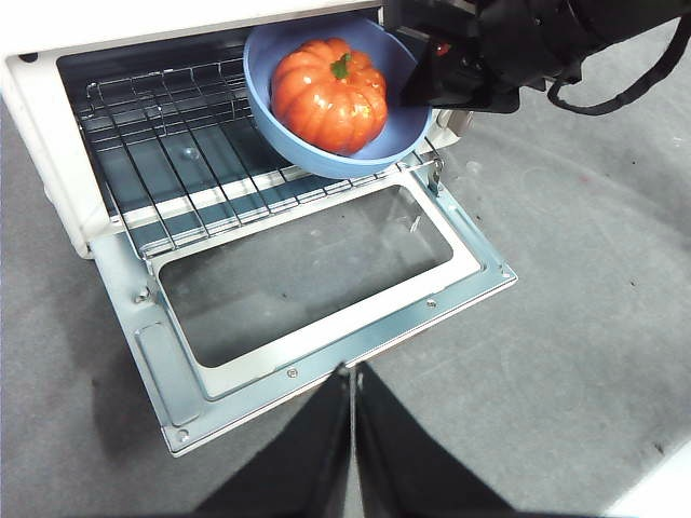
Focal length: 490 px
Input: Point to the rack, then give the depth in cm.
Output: (189, 162), 41.8 centimeters
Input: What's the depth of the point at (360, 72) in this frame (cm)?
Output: ~34.1 centimeters.
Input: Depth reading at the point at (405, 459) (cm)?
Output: ~8.5 centimeters.
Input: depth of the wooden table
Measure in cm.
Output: No wooden table in this image.
